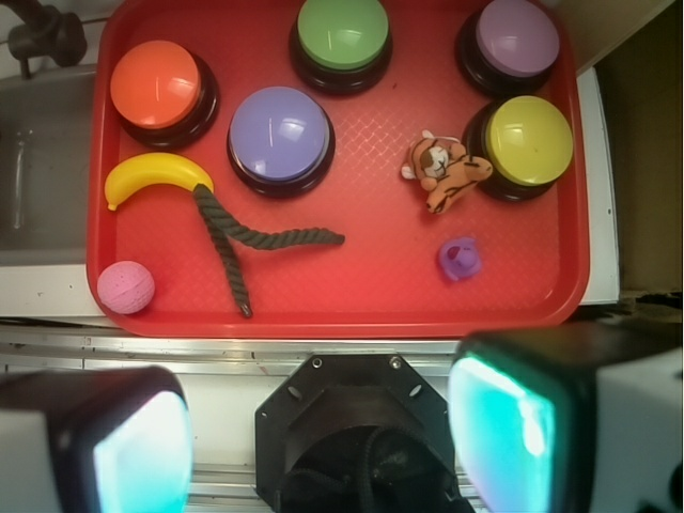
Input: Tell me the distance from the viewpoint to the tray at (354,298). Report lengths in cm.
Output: 29.1cm.
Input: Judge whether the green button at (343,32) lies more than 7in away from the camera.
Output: Yes.
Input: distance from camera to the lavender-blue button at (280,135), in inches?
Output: That's 10.2in.
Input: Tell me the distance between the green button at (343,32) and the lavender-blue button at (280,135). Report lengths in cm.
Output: approx 9.9cm
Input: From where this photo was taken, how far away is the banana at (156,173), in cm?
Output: 27.5cm, roughly.
